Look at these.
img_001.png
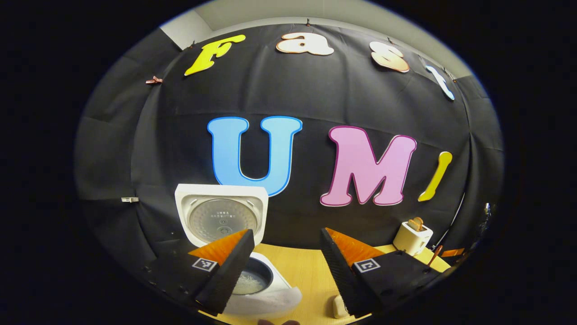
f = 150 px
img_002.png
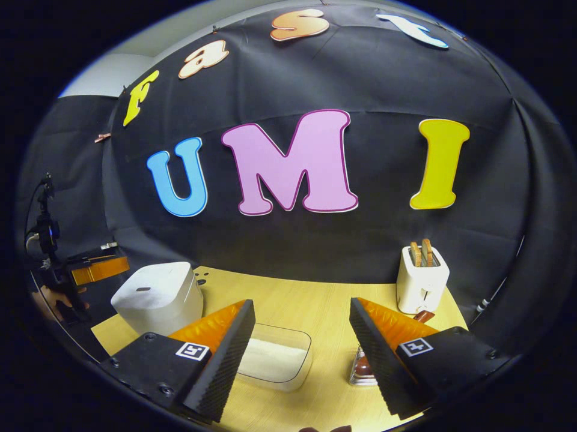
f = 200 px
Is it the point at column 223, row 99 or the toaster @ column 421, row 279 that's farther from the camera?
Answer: The point at column 223, row 99.
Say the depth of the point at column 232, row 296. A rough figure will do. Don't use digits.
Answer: Six hundred fifty-four millimetres.
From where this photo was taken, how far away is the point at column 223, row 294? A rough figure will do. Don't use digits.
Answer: Six hundred seventy-two millimetres.
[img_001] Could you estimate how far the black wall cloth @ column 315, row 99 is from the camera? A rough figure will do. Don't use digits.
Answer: Four hundred twenty-four millimetres.
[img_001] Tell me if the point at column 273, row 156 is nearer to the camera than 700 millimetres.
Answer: Yep.
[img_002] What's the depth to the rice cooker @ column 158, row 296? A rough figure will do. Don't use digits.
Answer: Three hundred sixty-two millimetres.
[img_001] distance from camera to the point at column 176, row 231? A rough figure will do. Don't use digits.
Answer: Five hundred fifty-six millimetres.
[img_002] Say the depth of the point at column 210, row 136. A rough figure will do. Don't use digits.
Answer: Five hundred fourteen millimetres.
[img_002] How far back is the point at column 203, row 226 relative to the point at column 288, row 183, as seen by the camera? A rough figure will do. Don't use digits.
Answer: One hundred sixty-four millimetres.
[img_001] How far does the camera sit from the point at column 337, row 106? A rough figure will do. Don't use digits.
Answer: Four hundred eighteen millimetres.
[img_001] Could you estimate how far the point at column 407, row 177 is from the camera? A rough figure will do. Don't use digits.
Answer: Four hundred seventeen millimetres.
